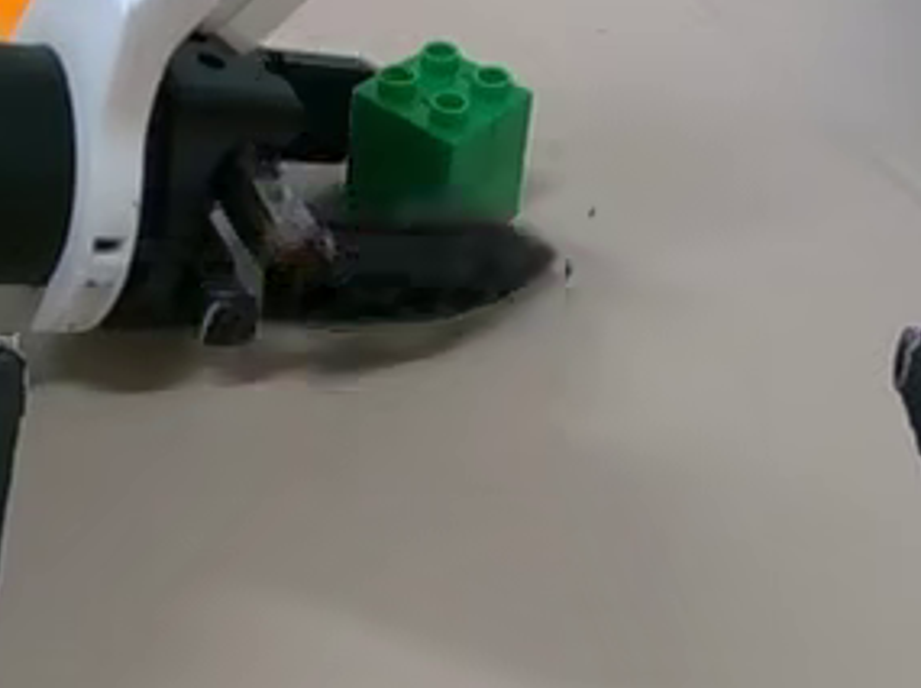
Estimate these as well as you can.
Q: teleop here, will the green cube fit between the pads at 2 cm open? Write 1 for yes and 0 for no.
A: 0
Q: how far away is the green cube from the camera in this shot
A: approx. 28.3 cm
